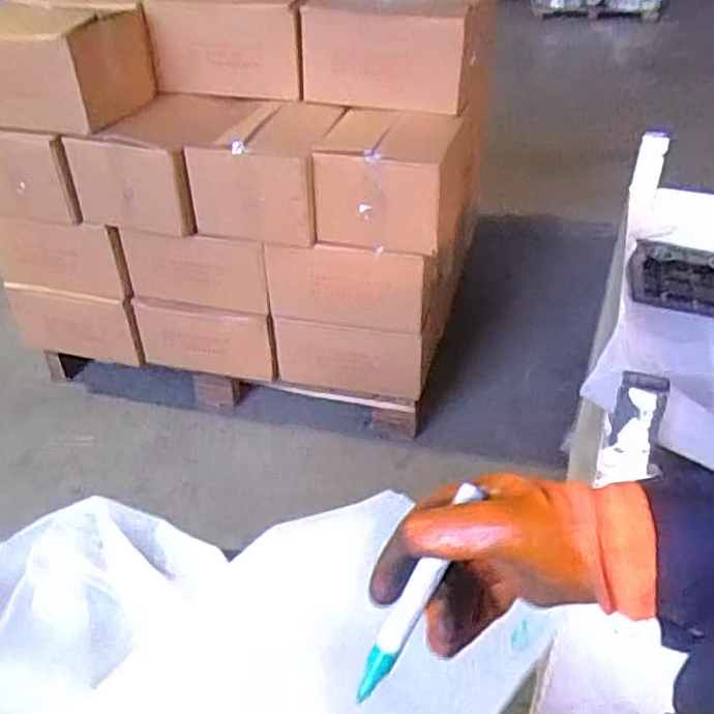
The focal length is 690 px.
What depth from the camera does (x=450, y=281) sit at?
1791 millimetres

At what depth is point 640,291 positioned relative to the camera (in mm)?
1218

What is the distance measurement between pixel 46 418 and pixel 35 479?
0.260 m

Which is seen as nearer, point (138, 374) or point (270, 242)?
point (270, 242)

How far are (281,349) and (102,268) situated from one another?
20.01 inches

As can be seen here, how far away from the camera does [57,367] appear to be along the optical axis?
2069mm

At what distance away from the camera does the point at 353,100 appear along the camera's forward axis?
67.59 inches

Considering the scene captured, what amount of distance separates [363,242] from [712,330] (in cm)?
79.3

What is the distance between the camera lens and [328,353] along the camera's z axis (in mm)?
1759

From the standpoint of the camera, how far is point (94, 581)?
0.876 m

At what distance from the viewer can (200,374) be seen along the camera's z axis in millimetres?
1928

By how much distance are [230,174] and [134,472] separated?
29.59 inches

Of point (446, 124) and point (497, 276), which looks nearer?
point (446, 124)

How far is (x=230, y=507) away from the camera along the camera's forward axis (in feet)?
5.500

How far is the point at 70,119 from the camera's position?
165.3 centimetres

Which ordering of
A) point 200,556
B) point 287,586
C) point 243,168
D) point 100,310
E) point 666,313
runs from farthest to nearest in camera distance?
1. point 100,310
2. point 243,168
3. point 666,313
4. point 200,556
5. point 287,586

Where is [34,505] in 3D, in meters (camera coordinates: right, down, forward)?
(-0.828, 0.381, 1.773)

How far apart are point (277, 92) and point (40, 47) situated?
0.645m

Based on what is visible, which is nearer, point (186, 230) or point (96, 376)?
point (186, 230)

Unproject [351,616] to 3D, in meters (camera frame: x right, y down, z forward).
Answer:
(-0.005, 0.250, 0.667)

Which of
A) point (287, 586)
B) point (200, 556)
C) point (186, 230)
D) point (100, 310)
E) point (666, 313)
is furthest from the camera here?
point (100, 310)

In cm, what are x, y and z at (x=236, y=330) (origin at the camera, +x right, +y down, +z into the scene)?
(-31.5, -6.9, 180.3)

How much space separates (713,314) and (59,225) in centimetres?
151.3
